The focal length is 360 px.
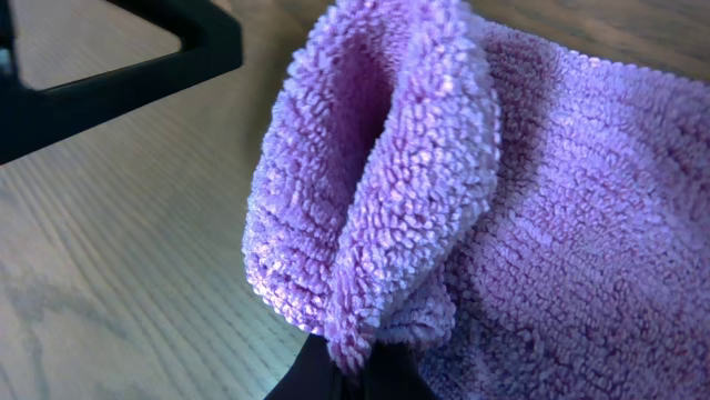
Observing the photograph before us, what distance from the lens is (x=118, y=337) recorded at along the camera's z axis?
0.193 meters

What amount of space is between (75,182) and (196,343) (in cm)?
14.0

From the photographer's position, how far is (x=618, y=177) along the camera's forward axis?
4.02 inches

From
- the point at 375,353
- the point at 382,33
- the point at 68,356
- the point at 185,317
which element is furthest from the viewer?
the point at 68,356

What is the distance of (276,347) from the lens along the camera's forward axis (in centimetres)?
16.1

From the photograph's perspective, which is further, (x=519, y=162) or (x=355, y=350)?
(x=519, y=162)

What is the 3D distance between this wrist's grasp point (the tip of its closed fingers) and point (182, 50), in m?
0.094

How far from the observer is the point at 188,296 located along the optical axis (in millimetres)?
182

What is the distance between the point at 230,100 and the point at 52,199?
0.473 feet

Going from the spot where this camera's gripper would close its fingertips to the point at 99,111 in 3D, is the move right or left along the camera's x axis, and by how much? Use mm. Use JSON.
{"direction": "left", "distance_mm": 61}

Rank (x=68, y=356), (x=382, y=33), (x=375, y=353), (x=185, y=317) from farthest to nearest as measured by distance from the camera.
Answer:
(x=68, y=356)
(x=185, y=317)
(x=382, y=33)
(x=375, y=353)

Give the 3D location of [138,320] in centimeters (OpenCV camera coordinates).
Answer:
(-11.4, 6.5, 19.0)

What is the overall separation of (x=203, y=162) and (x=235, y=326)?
0.088 metres

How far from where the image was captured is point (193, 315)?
179 millimetres

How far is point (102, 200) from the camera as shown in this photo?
0.217m

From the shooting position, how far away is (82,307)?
20.5 centimetres

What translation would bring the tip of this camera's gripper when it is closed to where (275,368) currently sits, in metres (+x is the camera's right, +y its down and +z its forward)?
(-0.033, 0.040, 0.064)

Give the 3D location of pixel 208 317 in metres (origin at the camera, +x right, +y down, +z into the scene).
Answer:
(-0.070, 0.058, 0.176)

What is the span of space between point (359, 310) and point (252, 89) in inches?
6.22

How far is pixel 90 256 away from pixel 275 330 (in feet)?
0.434

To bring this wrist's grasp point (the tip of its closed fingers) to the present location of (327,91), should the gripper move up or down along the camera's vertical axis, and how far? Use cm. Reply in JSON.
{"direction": "up", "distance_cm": 6.4}

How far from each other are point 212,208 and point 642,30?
0.665 feet

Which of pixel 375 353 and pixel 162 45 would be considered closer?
pixel 375 353

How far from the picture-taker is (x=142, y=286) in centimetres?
19.3

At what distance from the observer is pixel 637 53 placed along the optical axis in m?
0.135

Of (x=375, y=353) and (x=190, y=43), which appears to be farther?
(x=190, y=43)

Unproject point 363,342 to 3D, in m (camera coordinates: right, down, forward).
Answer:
(0.002, 0.029, 0.072)
